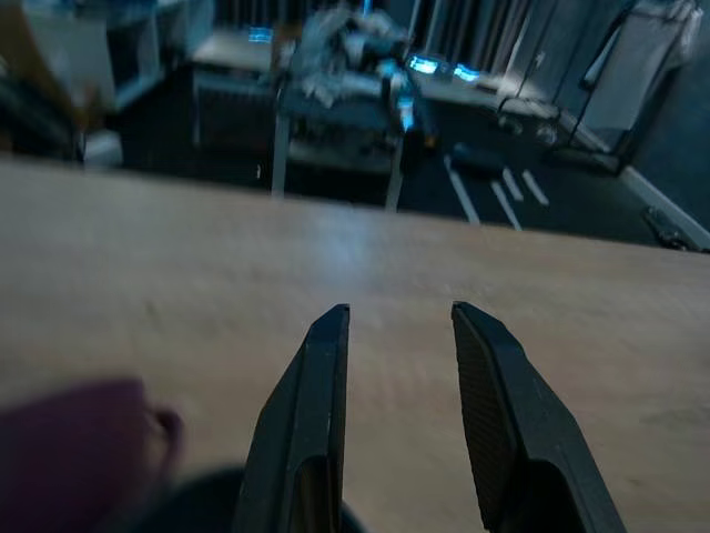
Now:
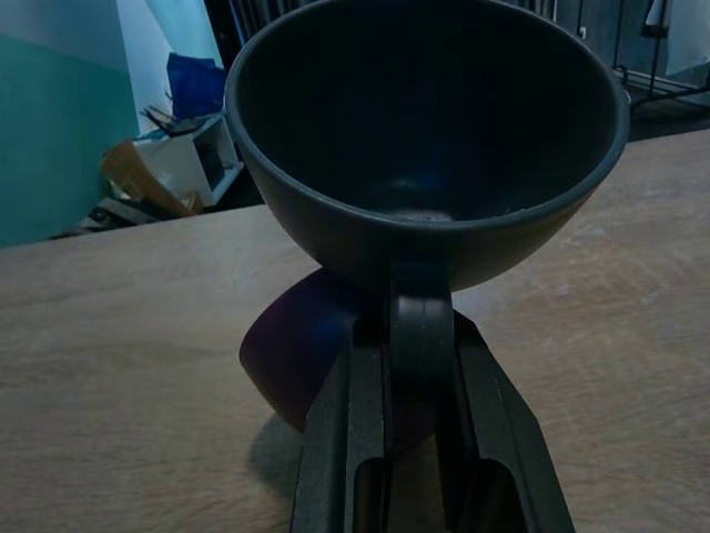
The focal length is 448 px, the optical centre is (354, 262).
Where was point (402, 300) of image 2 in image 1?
moved
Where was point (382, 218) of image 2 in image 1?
moved
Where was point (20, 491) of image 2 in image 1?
out of view
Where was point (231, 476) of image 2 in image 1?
out of view
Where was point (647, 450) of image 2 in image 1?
out of view
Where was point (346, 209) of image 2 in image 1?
moved
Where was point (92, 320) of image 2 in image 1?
out of view
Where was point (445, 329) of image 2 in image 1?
on the gripper
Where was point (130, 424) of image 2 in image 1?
out of view
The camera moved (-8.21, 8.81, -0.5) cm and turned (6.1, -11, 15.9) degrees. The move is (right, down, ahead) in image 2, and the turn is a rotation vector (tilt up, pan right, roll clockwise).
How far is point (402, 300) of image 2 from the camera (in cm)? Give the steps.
In image 1: it moved, so can't triangulate
Depth by eye ≈ 8.0 cm
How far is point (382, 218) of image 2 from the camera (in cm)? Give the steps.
In image 1: it moved, so can't triangulate
Depth by eye ≈ 7.7 cm
